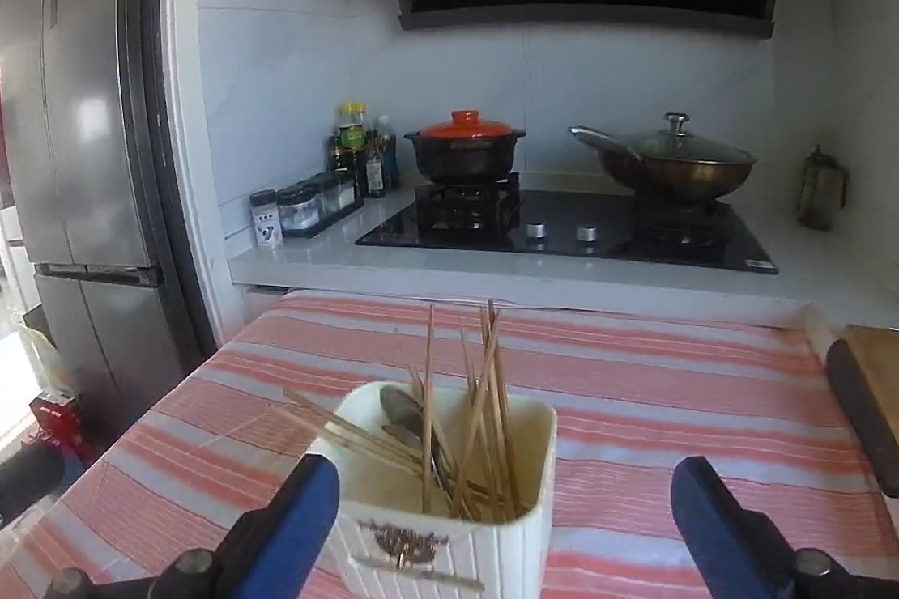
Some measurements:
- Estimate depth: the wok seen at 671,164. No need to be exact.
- 31in
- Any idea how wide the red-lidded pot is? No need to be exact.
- 8in
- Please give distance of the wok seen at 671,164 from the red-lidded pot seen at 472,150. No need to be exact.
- 15in
